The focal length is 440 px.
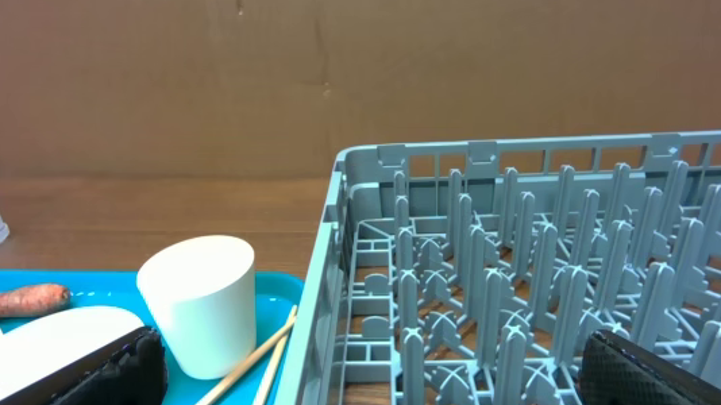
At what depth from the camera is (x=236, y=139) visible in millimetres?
648

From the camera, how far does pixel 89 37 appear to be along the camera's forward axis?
60.9cm

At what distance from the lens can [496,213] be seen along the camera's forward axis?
46.8 cm

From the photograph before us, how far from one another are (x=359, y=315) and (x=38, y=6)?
0.616 meters

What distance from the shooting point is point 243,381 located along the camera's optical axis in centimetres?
32.1

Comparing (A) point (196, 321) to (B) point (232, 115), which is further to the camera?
(B) point (232, 115)

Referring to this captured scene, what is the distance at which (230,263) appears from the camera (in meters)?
0.309

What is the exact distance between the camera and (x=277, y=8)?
1.811 ft

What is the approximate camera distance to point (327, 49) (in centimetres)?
56.6

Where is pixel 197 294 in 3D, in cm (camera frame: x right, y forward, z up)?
(-10.2, 28.0, -5.8)

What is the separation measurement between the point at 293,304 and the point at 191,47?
39.9 cm

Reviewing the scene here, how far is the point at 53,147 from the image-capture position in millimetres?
708

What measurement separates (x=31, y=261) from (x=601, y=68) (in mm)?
702

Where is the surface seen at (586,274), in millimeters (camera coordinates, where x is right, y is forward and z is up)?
(136, 260, -43)

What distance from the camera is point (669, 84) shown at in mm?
521

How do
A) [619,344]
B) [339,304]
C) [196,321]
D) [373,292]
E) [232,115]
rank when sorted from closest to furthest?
[619,344] < [196,321] < [339,304] < [373,292] < [232,115]

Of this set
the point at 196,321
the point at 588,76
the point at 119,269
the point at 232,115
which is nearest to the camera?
the point at 196,321

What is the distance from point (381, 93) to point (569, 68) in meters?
0.237

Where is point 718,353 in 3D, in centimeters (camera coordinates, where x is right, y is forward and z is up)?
(18.1, 21.6, -7.6)

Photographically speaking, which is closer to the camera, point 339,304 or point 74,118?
point 339,304

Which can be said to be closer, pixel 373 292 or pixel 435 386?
pixel 435 386

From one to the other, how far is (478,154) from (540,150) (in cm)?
8.2

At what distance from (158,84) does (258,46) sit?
0.541ft
